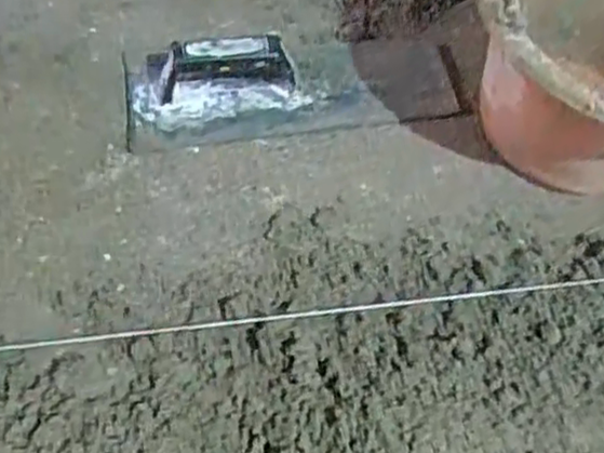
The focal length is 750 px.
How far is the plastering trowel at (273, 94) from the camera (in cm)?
66.1
